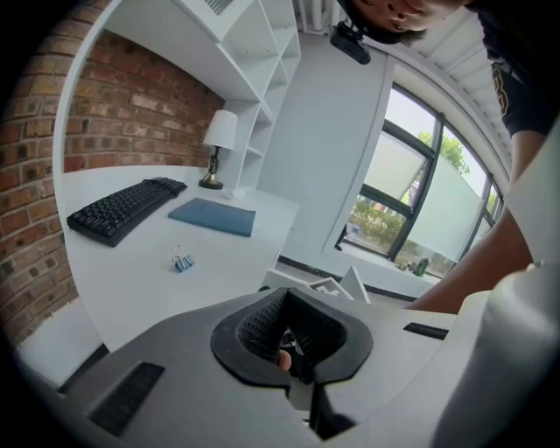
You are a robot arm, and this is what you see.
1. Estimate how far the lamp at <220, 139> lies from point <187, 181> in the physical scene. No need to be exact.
Around 27 centimetres.
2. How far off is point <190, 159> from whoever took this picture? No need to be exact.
Around 62 centimetres.
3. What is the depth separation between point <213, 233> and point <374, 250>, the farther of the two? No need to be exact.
Around 124 centimetres.
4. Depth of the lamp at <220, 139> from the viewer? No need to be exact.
Around 50 centimetres.
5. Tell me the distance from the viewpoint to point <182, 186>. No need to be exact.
Around 43 centimetres.
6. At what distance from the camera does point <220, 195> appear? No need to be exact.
Around 54 centimetres.
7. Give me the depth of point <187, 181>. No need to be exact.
Around 57 centimetres.
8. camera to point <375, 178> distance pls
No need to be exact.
Around 136 centimetres.
